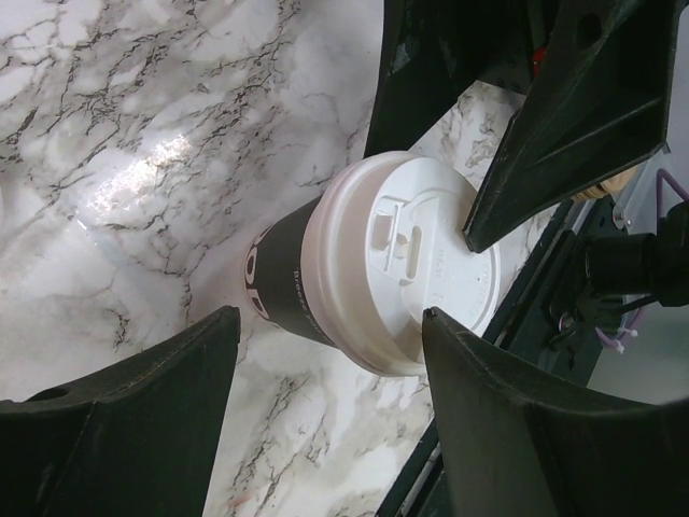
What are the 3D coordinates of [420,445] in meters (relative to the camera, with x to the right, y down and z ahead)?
(0.054, 0.135, 0.313)

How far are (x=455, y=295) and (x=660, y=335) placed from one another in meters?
0.560

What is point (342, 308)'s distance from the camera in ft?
0.472

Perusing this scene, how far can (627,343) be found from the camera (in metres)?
0.504

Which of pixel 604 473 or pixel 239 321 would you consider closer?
pixel 604 473

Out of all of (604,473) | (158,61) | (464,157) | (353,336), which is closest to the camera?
(604,473)

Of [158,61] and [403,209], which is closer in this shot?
[403,209]

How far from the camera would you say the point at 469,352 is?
0.323ft

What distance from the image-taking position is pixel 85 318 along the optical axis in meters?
0.197

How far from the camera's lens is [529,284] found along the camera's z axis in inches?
16.22

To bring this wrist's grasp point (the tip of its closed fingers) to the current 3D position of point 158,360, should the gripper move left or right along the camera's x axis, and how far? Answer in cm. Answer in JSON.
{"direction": "left", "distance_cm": 3.6}

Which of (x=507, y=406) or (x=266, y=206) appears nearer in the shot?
(x=507, y=406)

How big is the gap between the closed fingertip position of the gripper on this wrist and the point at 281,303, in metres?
0.046

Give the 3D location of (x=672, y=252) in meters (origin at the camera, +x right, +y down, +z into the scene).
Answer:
(0.289, -0.010, 0.371)

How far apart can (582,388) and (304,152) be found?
228 millimetres

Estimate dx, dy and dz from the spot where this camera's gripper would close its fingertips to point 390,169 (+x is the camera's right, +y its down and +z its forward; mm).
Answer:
(22, -52, 1)

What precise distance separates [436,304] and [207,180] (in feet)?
0.489

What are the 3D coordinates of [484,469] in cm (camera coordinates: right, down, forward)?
(2.7, 4.1, 8.3)

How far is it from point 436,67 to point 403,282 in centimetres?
12.1

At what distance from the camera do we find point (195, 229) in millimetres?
229

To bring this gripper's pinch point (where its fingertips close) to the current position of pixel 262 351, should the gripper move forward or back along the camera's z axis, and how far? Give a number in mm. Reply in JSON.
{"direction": "forward", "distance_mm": 97}

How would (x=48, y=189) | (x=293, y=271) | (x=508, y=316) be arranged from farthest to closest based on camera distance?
(x=508, y=316) > (x=48, y=189) > (x=293, y=271)

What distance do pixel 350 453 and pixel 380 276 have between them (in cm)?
18.1

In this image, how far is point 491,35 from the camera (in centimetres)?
19.5

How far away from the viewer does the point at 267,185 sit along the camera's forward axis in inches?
10.08

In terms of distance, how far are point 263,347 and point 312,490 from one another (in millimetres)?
96

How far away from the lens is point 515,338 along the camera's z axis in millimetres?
389
